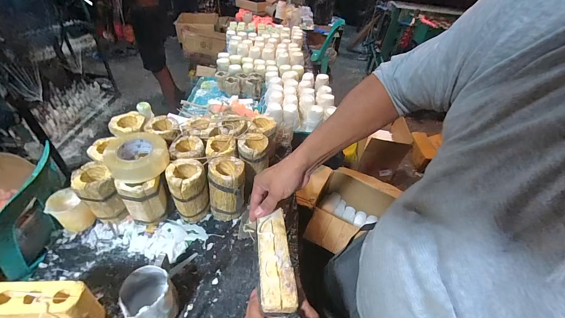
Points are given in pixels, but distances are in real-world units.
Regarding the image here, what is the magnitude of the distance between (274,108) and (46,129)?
1.726 m

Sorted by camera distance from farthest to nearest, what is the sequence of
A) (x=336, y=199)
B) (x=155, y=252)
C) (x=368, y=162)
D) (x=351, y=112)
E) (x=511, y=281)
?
1. (x=368, y=162)
2. (x=336, y=199)
3. (x=155, y=252)
4. (x=351, y=112)
5. (x=511, y=281)

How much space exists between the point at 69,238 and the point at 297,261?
56.6cm

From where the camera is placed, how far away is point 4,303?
1.124 feet

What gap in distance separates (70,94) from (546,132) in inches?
101.70

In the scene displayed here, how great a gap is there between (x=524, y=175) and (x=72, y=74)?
259.8 cm

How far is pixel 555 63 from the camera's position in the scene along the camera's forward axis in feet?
0.579

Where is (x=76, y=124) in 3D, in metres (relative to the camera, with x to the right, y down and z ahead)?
(-1.541, -0.257, 1.850)

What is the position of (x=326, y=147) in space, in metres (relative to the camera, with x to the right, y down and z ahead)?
(0.078, -0.021, 0.438)

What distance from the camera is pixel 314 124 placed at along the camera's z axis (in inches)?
40.65

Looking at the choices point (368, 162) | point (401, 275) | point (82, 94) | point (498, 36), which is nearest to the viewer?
point (498, 36)

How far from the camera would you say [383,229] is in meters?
0.351

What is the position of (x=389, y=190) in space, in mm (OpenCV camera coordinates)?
(450, 132, 1044)

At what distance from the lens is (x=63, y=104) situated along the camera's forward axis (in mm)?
1851

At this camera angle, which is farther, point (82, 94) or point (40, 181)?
point (82, 94)

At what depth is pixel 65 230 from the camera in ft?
2.034

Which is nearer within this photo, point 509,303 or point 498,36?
point 509,303

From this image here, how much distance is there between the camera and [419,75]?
342mm

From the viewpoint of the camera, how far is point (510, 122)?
20.1 cm

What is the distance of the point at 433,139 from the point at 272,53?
1507 mm

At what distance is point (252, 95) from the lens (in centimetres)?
123.2

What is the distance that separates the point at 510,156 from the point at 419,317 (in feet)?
0.616

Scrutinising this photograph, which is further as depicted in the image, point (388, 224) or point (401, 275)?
point (388, 224)
